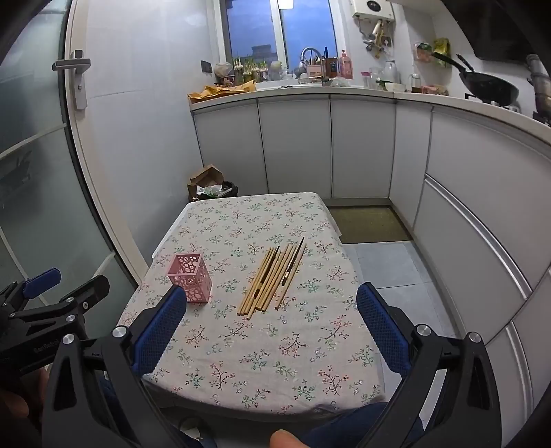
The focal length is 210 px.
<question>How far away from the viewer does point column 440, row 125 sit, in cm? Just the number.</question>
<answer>57.9</answer>
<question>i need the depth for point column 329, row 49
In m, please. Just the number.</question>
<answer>1.244</answer>
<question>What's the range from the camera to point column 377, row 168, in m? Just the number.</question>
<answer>1.170</answer>
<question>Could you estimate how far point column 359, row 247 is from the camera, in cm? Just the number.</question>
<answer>104.4</answer>
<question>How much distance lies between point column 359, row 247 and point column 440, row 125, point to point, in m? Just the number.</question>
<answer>0.729</answer>
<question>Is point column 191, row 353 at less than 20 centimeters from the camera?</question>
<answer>no</answer>
